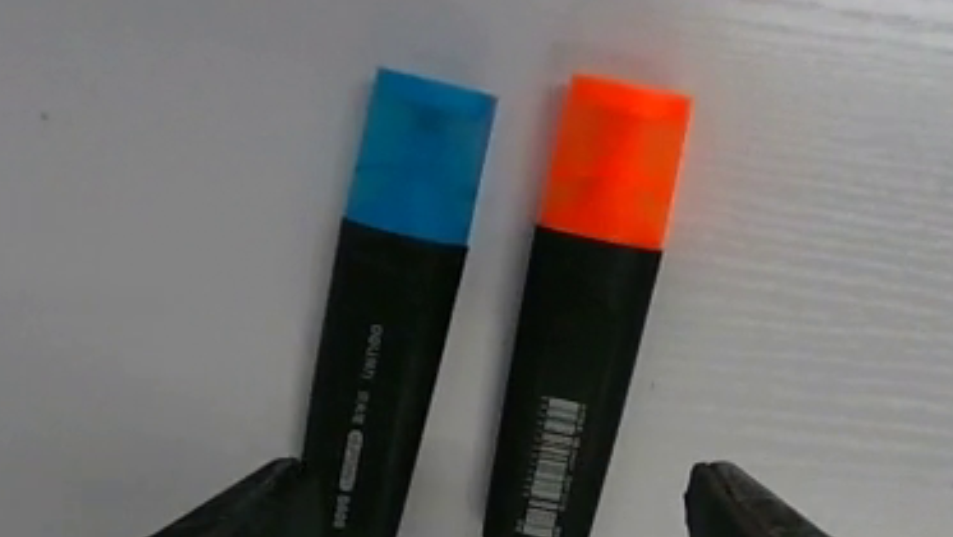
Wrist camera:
The span of the blue cap at x=420, y=162 from edge to edge is 2.6 centimeters.
From the viewpoint of this photo, the blue-capped marker at x=404, y=233 is 20.8 centimeters away.
